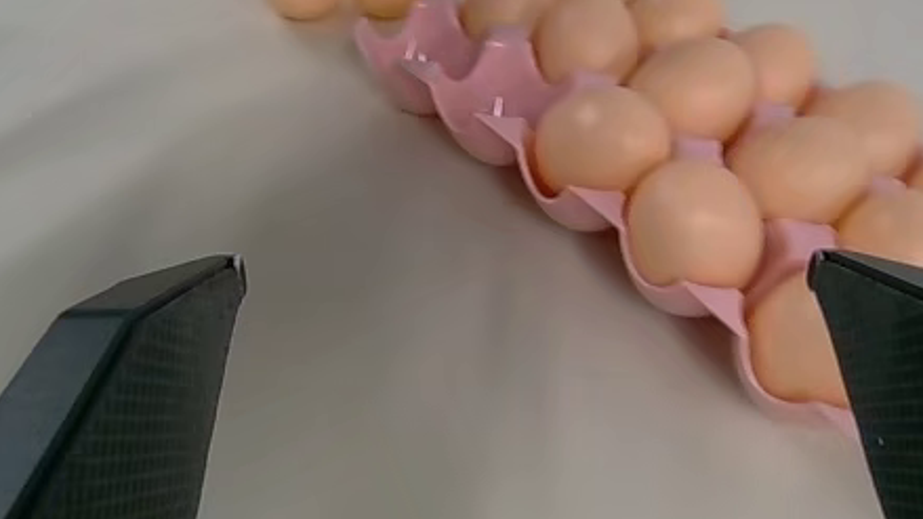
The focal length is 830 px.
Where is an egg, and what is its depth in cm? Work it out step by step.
Location: (696, 230)
Endpoints: (627, 223), (762, 223)
Apparent size = 762 − 627 = 135 px
Physical size ≈ 4.1 cm
Distance = focal length × physical size / apparent size = 830 × 4.1 / 135 = 25.2 cm
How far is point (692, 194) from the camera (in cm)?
24.6
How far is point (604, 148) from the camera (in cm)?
26.5
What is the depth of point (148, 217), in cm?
27.9
